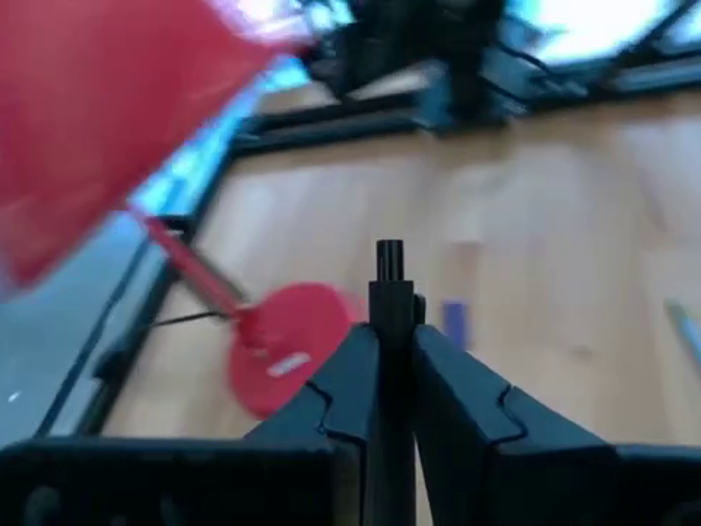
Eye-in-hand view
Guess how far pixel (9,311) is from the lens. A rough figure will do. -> Depth: 27 in.
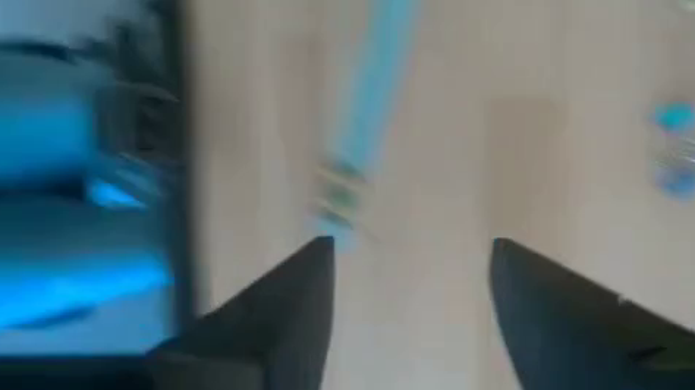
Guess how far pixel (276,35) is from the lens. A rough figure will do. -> Depth: 12 in.
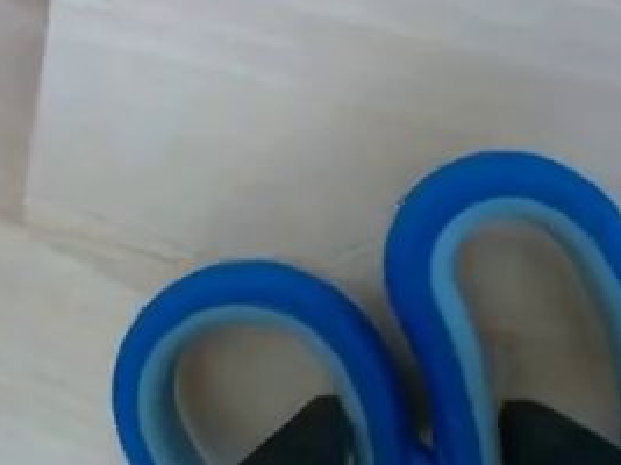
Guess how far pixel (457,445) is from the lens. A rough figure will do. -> Depth: 4 in.
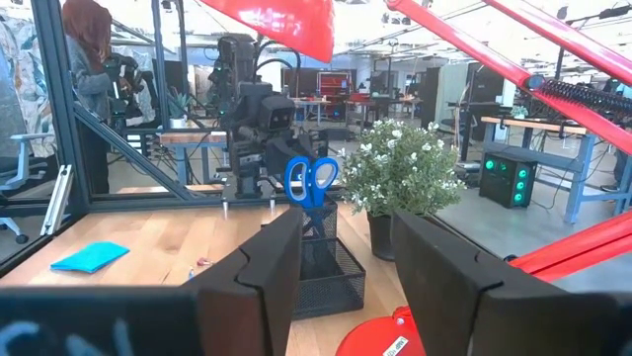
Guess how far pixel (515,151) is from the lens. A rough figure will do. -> Depth: 133 in.
